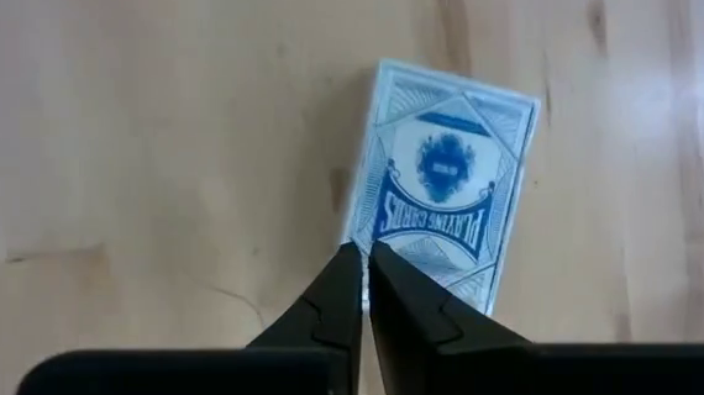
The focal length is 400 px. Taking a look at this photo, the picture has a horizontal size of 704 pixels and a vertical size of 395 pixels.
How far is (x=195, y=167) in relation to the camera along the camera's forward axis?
15.1 centimetres

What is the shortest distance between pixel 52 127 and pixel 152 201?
44 millimetres

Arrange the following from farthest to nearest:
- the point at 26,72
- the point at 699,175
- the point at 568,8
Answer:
the point at 699,175 → the point at 568,8 → the point at 26,72

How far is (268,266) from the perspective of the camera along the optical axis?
6.30 inches

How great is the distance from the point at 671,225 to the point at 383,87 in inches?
6.26

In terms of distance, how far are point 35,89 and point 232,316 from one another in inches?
4.36

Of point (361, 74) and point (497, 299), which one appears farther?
point (497, 299)

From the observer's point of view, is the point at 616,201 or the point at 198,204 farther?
the point at 616,201

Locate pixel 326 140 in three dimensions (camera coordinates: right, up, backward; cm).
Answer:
(-1.0, 2.3, -16.0)

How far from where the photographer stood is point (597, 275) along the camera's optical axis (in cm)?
19.1

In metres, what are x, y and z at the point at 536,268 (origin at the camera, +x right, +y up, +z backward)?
(0.083, -0.032, -0.184)

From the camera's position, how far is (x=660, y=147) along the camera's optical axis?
191 millimetres

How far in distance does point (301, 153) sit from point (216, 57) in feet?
0.158

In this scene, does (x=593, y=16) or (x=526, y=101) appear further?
(x=593, y=16)

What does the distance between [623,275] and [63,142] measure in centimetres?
24.5

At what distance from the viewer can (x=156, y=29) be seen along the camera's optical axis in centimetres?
14.4

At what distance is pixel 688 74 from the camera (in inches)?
7.51

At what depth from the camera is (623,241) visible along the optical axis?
0.192m

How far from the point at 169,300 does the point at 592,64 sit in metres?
0.204

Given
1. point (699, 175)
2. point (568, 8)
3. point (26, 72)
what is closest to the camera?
point (26, 72)

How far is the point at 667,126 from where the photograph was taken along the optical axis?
7.52 inches

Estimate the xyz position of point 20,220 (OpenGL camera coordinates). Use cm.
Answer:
(-12.2, -0.8, -14.0)

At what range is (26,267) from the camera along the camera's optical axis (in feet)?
0.466
